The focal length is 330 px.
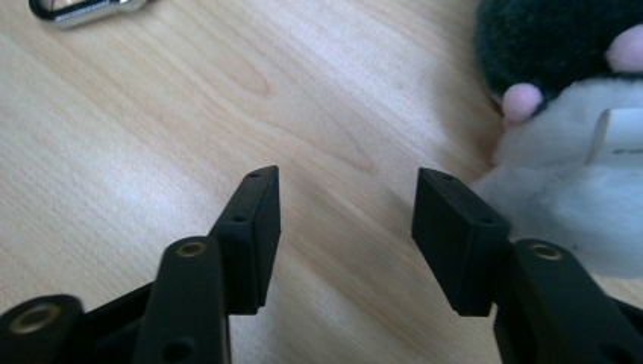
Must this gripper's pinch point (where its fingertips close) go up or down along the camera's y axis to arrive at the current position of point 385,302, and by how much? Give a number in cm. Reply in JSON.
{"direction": "down", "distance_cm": 3.5}

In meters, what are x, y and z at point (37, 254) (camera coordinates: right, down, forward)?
(-0.104, 0.026, 0.119)

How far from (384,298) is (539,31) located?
3.57 inches

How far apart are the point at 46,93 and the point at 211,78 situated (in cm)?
6.5

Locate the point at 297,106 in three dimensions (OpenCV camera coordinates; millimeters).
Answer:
(-8, -28, 122)

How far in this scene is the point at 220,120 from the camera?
123 millimetres

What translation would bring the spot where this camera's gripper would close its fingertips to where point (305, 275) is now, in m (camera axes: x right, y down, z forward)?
(-0.014, 0.026, 0.002)

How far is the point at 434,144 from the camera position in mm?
119

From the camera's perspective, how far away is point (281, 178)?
119 millimetres

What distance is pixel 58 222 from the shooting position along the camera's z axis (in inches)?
4.75

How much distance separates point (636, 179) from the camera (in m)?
0.065

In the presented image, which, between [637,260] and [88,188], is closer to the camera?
[637,260]

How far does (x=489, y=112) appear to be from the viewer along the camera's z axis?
0.392ft

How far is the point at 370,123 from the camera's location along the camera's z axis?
0.396ft

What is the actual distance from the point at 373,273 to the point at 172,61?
0.110 meters

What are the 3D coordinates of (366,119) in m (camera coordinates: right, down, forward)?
(0.017, -0.023, 0.121)

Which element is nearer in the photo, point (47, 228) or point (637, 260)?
point (637, 260)

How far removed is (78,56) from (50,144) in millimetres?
36

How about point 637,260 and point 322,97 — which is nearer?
point 637,260

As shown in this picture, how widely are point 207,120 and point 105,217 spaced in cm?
5.1

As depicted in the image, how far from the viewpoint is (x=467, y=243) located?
7.0cm

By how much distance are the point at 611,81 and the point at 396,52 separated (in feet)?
0.220

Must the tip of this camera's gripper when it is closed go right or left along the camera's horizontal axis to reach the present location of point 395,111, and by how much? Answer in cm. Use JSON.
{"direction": "right", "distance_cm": 1.8}

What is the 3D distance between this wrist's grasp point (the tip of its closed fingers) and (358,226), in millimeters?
11

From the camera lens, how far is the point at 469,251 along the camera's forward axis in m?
0.070
